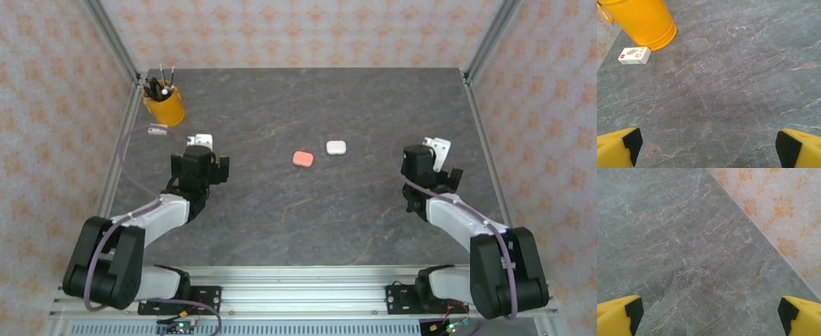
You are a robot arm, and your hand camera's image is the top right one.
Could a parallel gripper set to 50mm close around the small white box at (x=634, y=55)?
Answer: yes
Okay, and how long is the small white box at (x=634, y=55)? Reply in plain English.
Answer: The overall length of the small white box at (x=634, y=55) works out to 58mm.
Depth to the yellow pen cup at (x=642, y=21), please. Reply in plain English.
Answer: The yellow pen cup at (x=642, y=21) appears at a camera distance of 222mm.
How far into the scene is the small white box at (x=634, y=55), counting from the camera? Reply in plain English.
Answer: Measured from the camera, the small white box at (x=634, y=55) is 259mm away.
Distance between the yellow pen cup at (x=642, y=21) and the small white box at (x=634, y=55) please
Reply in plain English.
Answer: The real-world distance between the yellow pen cup at (x=642, y=21) and the small white box at (x=634, y=55) is approximately 70mm.
